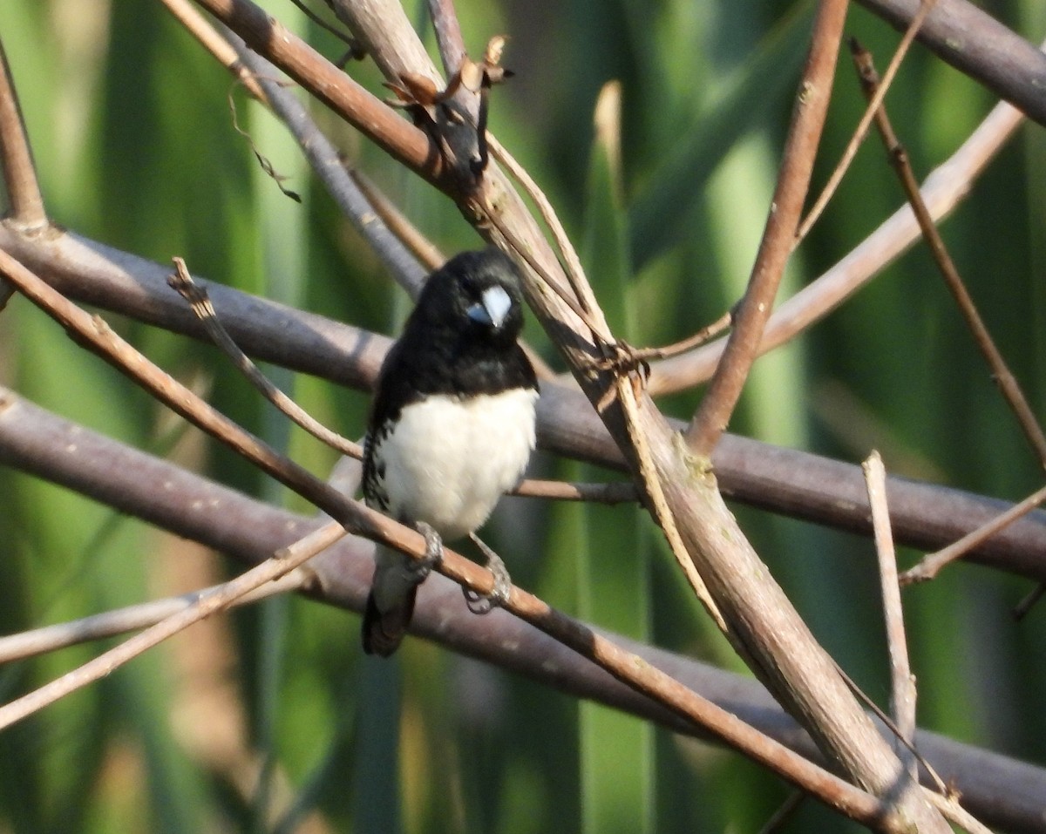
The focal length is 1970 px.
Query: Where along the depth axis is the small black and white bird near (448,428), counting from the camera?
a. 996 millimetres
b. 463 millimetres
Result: b
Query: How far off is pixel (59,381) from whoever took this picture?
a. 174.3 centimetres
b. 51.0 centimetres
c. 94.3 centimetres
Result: b
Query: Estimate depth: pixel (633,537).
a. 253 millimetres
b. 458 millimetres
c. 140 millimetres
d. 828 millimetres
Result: b
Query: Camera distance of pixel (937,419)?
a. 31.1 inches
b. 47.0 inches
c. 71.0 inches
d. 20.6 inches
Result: d
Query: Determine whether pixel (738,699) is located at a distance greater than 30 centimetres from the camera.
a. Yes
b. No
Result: a
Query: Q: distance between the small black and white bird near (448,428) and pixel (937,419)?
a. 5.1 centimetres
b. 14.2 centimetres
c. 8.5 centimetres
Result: b
